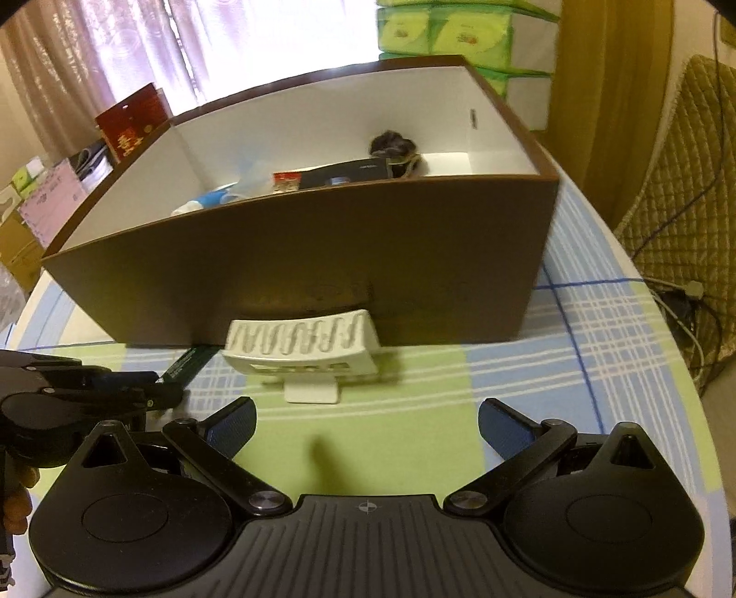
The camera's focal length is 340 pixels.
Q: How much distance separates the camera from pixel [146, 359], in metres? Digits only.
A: 0.253
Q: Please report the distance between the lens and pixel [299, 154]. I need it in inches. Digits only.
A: 14.1
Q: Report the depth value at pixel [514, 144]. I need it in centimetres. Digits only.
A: 15.8
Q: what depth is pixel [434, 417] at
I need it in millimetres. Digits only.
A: 187
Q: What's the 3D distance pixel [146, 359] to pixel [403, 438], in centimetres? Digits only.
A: 22.5
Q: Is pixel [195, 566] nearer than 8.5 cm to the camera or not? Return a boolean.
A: true
